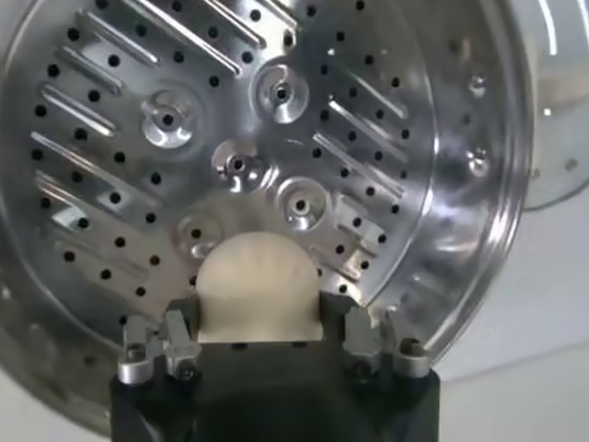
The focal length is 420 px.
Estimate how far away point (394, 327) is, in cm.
17.5
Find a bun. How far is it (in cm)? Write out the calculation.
Pixel: (260, 288)
Opposite edges: (196, 288), (319, 285)
Size in pixels = sqrt((319 - 196)^2 + (288 - 285)^2) = 123 px
Actual size: about 6.7 cm
Depth = focal length * actual size / size in pixels = 420 * 6.7 / 123 = 22.9 cm
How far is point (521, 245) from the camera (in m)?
0.52
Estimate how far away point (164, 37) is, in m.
0.24
